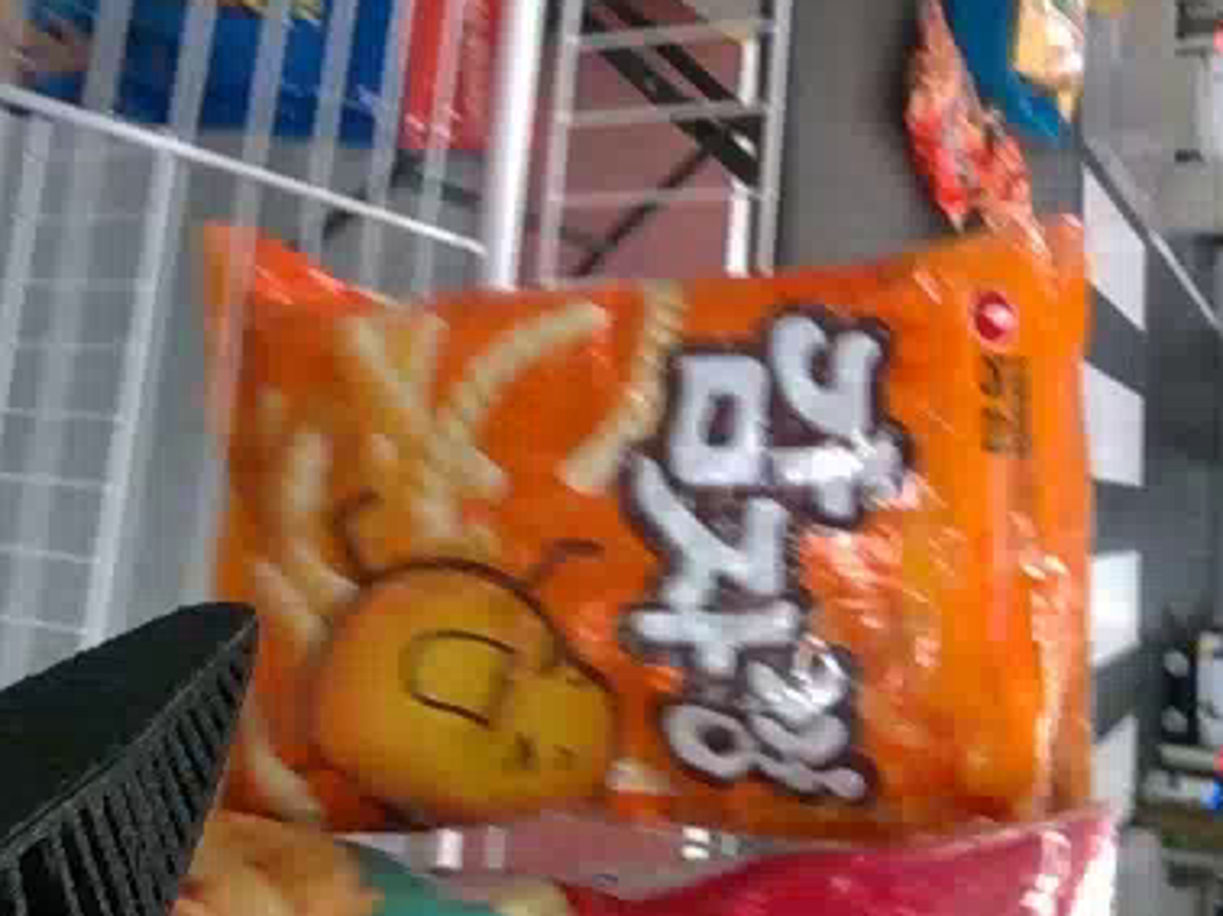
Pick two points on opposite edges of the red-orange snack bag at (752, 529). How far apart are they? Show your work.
Real size ≈ 21.0 cm
Endpoints: (221, 536), (1088, 526)
Apparent size = √((1088 − 221)² + (536 − 526)²) = 867 px
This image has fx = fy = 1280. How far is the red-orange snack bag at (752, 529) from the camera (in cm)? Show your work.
Distance = focal length × real size ÷ apparent size = 1280 × 21.0 ÷ 867 = 31.0 cm
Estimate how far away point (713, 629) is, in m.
0.292
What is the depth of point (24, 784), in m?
0.110
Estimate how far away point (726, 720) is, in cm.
29.5
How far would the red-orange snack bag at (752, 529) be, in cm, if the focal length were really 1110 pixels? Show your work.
Distance = focal length × real size ÷ apparent size = 1110 × 21.0 ÷ 867 = 26.9 cm
